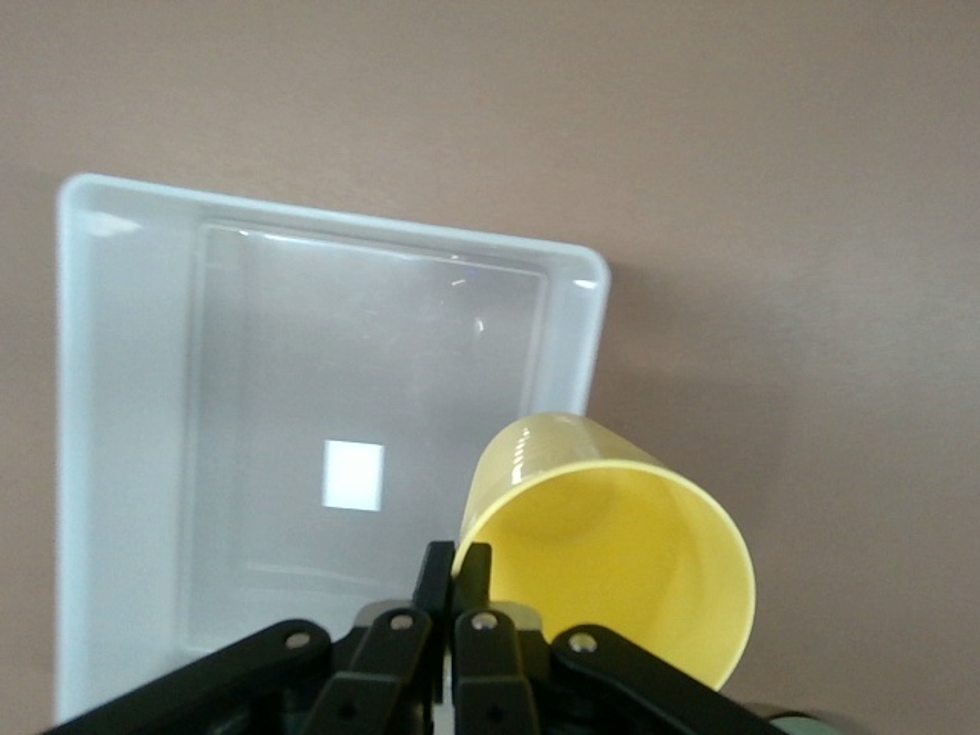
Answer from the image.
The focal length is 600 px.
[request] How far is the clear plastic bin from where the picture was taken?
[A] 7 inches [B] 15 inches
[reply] B
